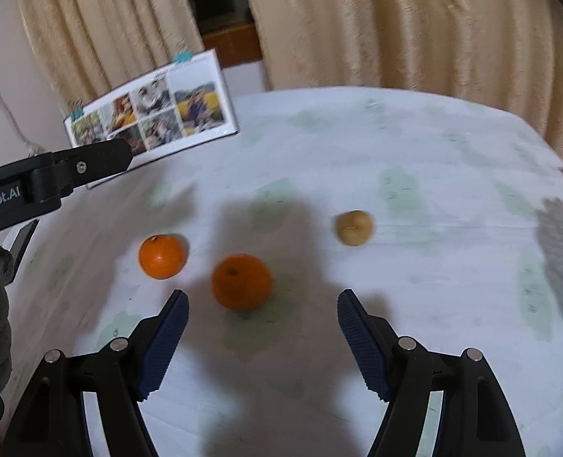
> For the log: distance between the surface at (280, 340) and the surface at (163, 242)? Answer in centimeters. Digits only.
11.8
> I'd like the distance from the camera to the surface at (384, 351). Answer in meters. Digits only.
0.072
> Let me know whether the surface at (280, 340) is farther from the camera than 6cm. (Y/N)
Y
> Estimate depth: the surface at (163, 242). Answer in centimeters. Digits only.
18.5
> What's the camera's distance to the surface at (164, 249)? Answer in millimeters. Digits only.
182
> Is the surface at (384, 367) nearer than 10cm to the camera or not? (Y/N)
Y
